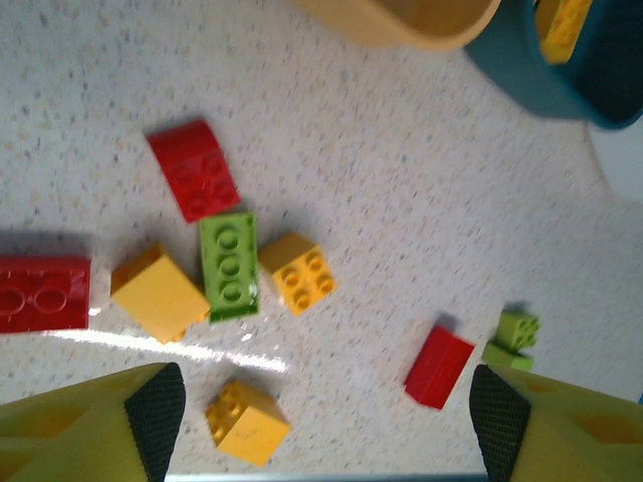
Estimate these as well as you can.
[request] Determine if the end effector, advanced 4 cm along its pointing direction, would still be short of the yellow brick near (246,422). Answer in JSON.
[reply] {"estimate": true}
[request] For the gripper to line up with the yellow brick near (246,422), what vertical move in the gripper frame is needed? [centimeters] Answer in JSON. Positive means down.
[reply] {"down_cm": 13.1}
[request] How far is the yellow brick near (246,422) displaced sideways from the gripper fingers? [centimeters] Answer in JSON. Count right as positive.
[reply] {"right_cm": -4.8}
